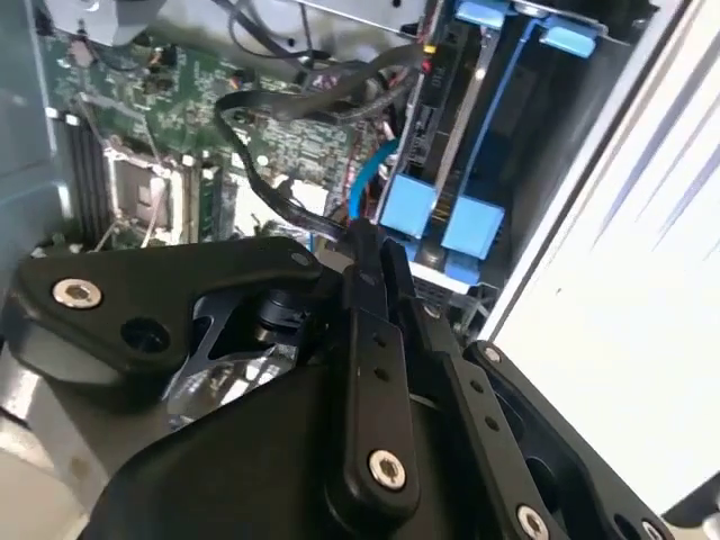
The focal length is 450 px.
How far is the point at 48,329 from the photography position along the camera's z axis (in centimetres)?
6.4

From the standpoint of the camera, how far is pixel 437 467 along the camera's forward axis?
0.255ft

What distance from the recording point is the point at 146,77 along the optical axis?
1.191ft

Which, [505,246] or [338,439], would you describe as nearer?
[338,439]

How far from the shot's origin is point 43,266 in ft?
0.235

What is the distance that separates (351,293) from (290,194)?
11.00 inches

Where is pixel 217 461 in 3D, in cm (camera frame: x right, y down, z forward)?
(-2.0, 2.7, 6.2)

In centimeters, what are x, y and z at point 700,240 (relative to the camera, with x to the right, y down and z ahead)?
(24.9, -2.0, 32.1)

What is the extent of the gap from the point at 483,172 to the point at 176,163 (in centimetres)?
26.7

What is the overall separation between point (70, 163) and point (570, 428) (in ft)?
1.580

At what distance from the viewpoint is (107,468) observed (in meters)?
0.062

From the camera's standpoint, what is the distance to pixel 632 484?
1.528 ft

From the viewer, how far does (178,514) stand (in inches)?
2.14

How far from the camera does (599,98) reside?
16.6 centimetres

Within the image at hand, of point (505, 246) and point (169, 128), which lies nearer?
point (505, 246)

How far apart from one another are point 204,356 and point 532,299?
1.154ft

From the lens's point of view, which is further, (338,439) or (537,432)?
(537,432)

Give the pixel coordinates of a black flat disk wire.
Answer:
[266,191]
